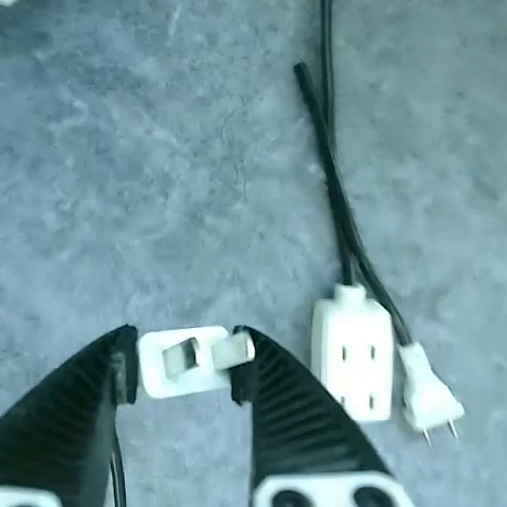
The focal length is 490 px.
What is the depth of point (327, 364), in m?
0.20
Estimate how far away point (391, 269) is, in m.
0.21
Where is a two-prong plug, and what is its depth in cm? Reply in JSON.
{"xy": [429, 393], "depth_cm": 21.7}
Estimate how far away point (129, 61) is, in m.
0.18
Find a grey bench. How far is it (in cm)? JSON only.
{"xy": [157, 149], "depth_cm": 19.3}
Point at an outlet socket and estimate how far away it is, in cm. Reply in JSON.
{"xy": [351, 355], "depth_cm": 20.0}
